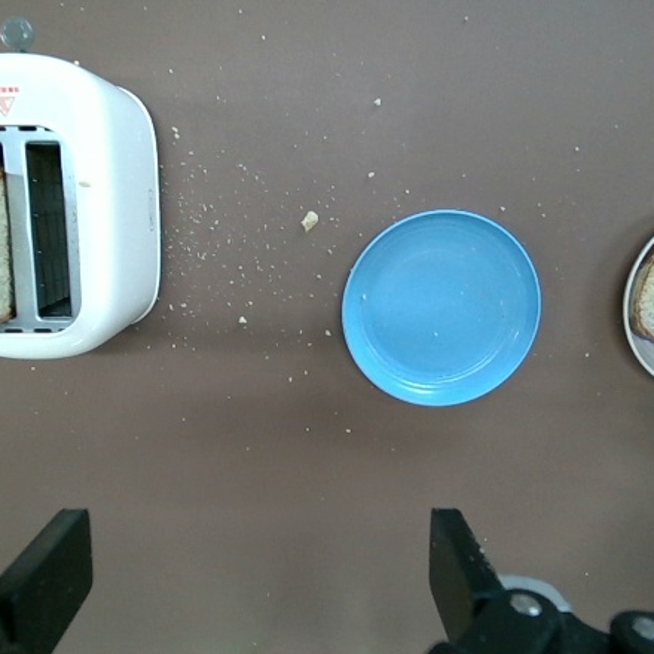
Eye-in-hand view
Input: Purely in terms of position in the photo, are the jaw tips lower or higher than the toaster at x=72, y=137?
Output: lower
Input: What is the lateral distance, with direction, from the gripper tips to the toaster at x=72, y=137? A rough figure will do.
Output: left 6in
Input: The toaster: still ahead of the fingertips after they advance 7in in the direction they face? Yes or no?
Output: yes
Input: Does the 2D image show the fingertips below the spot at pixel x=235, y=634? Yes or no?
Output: no
